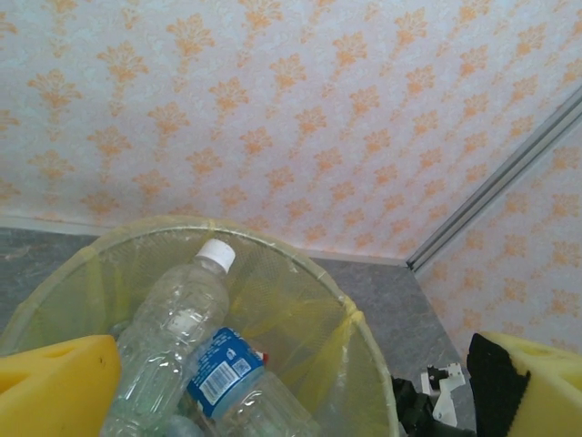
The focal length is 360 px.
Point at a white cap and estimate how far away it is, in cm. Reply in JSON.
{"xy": [216, 250], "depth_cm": 31.0}
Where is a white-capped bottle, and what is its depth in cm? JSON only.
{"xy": [185, 307], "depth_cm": 26.8}
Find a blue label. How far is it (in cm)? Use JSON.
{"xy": [227, 360], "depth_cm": 29.3}
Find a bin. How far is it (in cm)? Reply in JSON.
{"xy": [289, 309], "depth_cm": 35.9}
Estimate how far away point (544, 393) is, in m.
0.066
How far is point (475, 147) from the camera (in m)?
0.730
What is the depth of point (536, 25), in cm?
56.2
